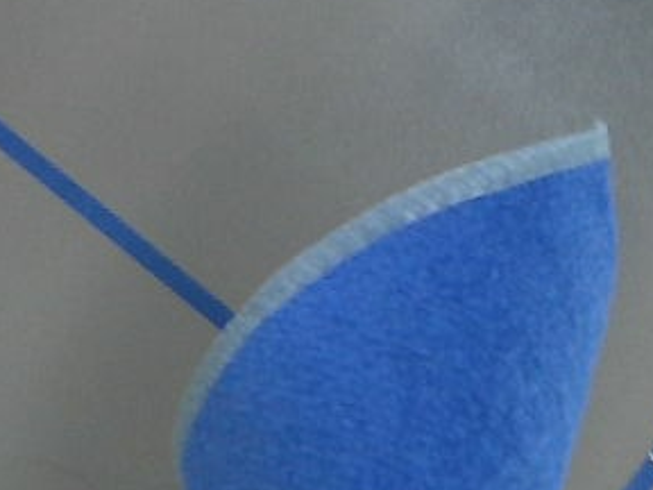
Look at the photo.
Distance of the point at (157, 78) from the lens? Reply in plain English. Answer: The camera is 48.0 cm from the point at (157, 78).
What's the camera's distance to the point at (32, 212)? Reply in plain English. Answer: The camera is 46.8 cm from the point at (32, 212).
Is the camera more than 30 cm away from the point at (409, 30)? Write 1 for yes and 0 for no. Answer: 1
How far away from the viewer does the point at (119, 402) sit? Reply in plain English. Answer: Estimated at 46.1 cm.
